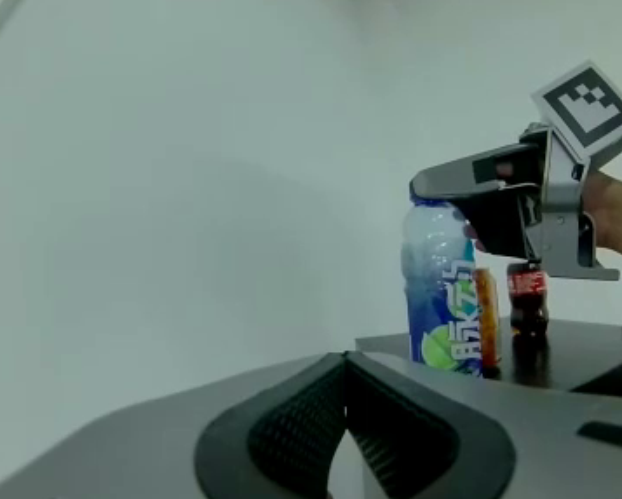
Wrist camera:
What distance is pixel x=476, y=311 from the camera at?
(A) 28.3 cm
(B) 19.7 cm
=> B
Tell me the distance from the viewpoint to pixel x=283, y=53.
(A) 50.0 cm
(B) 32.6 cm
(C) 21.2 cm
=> A
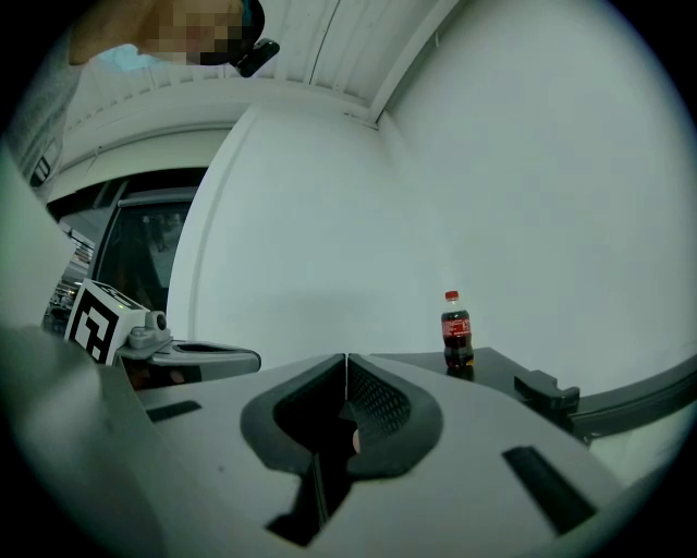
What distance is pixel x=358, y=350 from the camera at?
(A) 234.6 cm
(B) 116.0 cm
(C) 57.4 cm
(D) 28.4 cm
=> C
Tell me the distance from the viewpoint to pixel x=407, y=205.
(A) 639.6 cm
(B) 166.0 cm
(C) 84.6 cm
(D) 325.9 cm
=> C
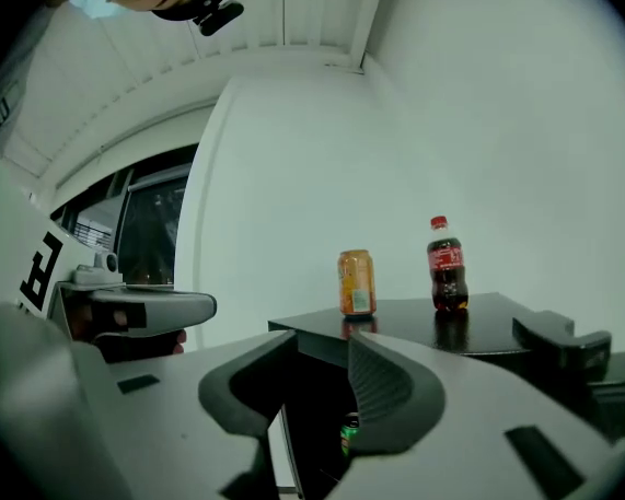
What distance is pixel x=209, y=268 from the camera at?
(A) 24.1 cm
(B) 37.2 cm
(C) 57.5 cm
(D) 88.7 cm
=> C
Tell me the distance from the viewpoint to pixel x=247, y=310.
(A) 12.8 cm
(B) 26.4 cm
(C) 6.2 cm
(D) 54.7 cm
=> D
